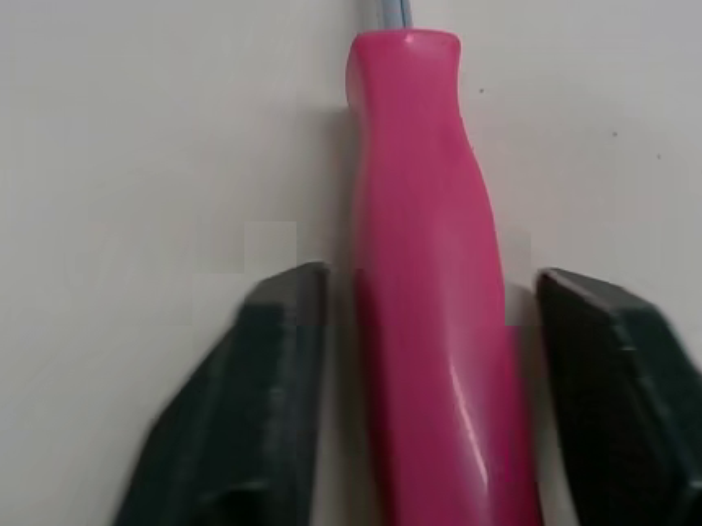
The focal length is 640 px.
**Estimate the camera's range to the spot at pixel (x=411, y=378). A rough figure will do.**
Roughly 8 centimeters from the viewpoint.

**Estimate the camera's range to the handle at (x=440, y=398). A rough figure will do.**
Roughly 8 centimeters from the viewpoint.

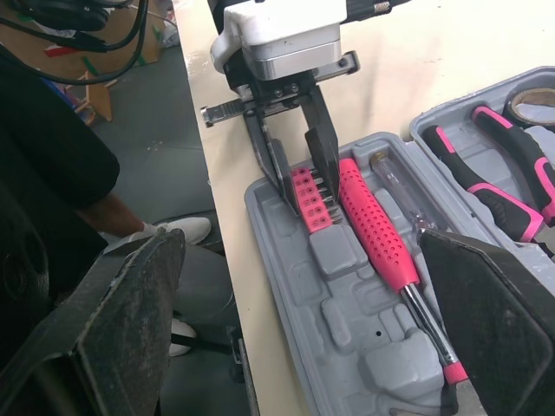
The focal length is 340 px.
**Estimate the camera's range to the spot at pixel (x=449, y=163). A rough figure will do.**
Roughly 23 centimeters from the viewpoint.

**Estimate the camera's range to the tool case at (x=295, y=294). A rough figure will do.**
Roughly 21 centimeters from the viewpoint.

